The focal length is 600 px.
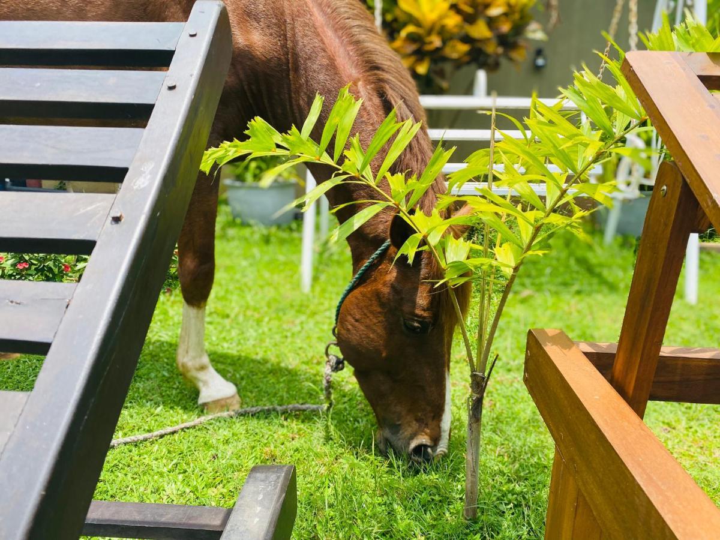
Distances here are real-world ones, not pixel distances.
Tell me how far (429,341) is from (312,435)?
0.66 metres

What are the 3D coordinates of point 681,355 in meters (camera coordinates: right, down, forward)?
(0.82, 0.22, 1.53)

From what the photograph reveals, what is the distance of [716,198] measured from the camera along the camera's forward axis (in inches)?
33.3

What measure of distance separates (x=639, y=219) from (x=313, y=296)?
3.75 metres

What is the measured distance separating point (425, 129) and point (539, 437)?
1.32 meters

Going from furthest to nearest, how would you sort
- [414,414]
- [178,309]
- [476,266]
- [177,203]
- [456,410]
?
[178,309] > [456,410] > [414,414] > [476,266] > [177,203]

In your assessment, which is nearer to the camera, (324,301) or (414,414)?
(414,414)

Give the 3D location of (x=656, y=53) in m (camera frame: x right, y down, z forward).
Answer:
(0.58, -0.43, 1.19)

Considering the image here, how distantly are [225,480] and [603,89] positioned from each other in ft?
5.59

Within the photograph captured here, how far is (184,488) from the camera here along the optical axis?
2.03 metres

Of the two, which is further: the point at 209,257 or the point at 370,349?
the point at 209,257

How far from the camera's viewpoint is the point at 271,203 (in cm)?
596

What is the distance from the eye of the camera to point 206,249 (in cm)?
270

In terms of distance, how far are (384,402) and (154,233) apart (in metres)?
1.46

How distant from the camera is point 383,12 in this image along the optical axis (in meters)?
4.81

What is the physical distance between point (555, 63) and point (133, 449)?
5.76 meters

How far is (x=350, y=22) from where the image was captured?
7.89 ft

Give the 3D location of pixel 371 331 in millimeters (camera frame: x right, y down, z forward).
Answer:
(40, 223, 2189)

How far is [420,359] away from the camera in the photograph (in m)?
2.14

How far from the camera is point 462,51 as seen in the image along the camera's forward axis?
188 inches

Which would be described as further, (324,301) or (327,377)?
(324,301)

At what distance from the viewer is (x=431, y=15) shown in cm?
450

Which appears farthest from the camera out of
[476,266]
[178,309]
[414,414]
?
[178,309]
